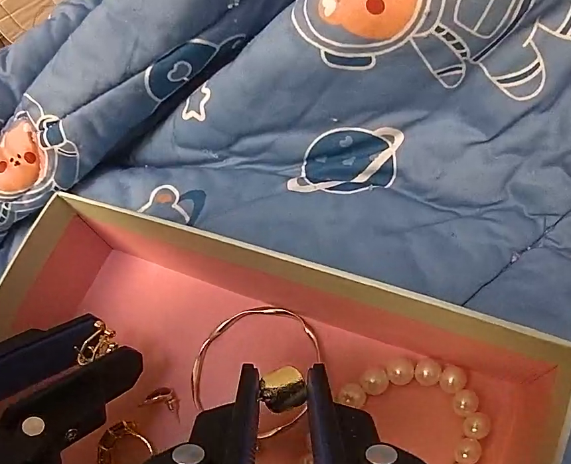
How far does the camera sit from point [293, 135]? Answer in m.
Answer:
0.188 m
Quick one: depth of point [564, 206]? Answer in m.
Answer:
0.145 m
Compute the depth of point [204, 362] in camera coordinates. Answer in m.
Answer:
0.153 m
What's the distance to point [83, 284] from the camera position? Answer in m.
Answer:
0.179 m
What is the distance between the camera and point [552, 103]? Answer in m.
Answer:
0.133 m
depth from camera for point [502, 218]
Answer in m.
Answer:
0.156 m
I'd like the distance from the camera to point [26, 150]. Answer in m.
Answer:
0.185 m
